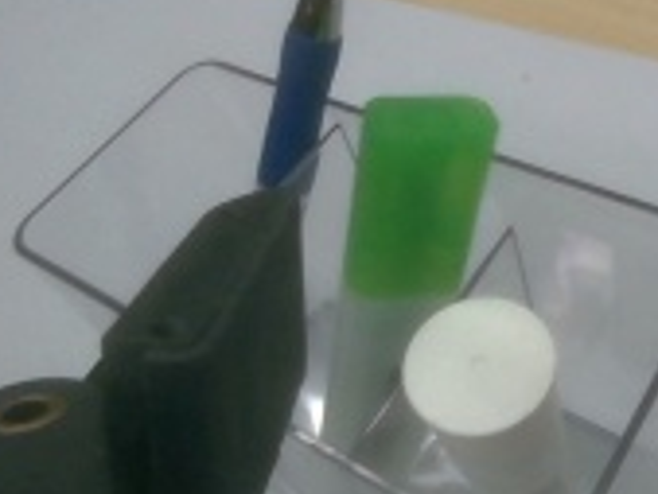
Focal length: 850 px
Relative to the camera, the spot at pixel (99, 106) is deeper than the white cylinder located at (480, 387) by nine inches.
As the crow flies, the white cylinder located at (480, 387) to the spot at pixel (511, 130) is seven inches.
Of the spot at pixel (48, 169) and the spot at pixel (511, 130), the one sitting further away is the spot at pixel (48, 169).
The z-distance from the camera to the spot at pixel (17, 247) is seven inches.
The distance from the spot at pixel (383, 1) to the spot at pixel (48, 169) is six inches.
